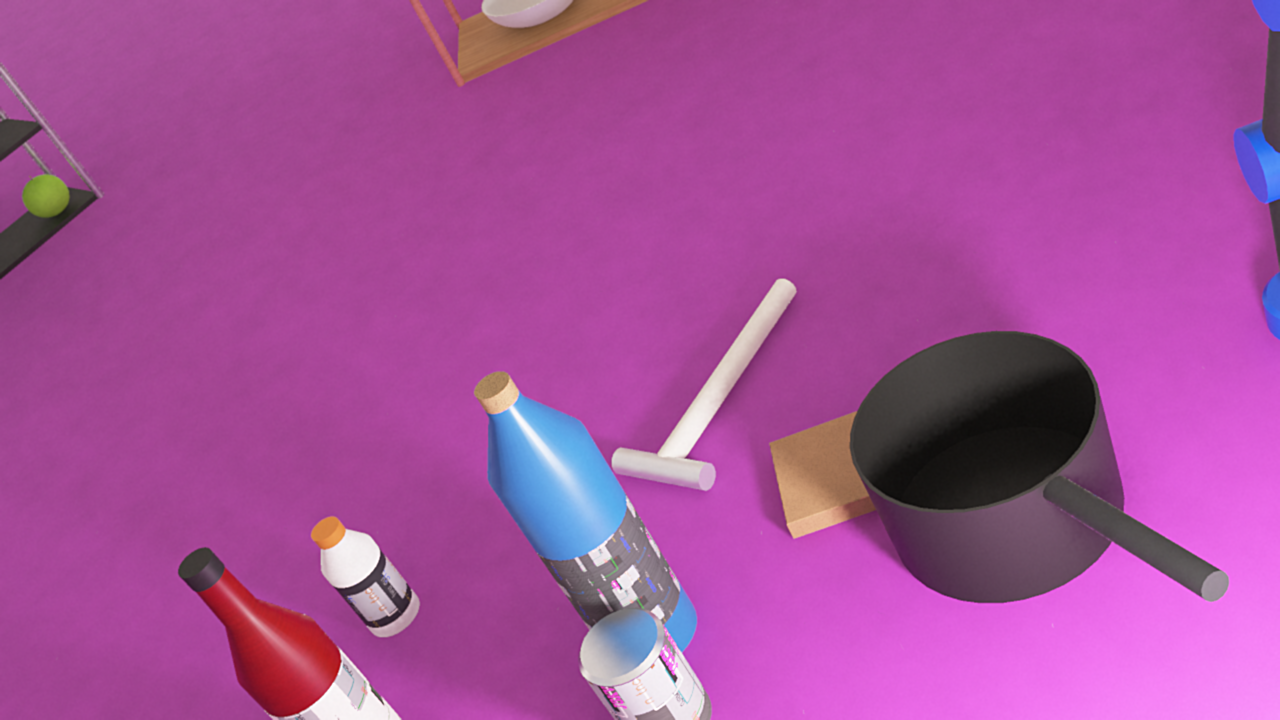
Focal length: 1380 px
From the viewpoint of this photo, the box at pixel <819, 477> is 1.26 m away.
The z-distance from the camera to the bottle at pixel <576, 512> is 1.08 m.
A string stretched from the bottle at pixel <576, 512> to the box at pixel <819, 477> would measure 0.28 m.
Pixel <883, 389> and the hammer at pixel <706, 405> are 0.26 m apart.
Pixel <539, 279> sits 1.75 m from the camera.
